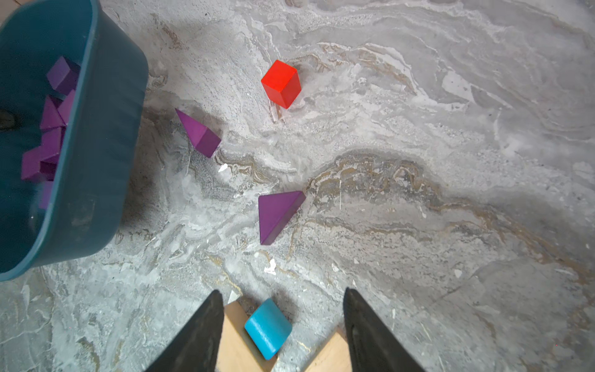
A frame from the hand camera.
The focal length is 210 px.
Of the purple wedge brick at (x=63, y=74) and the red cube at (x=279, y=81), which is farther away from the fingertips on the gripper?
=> purple wedge brick
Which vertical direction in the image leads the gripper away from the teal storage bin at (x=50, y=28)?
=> down
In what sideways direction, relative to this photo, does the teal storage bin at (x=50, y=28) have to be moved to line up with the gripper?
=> right
